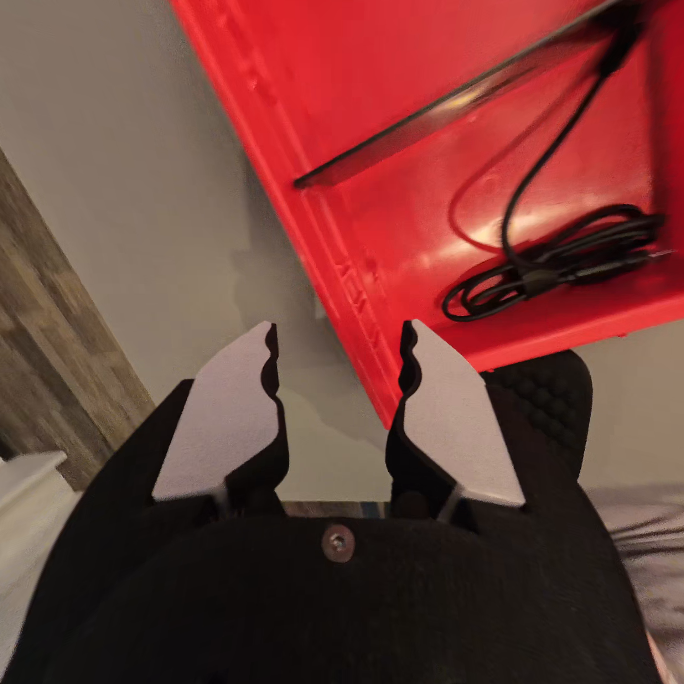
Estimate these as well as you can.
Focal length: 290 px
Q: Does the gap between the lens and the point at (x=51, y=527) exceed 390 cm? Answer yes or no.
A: No
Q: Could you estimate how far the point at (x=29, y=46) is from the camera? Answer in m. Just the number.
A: 0.199
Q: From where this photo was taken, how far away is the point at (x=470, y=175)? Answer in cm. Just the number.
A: 18.8
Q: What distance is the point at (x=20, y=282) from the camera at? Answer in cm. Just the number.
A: 121.7
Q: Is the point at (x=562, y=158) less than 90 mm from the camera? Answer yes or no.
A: No
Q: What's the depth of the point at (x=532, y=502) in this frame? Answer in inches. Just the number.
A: 2.4
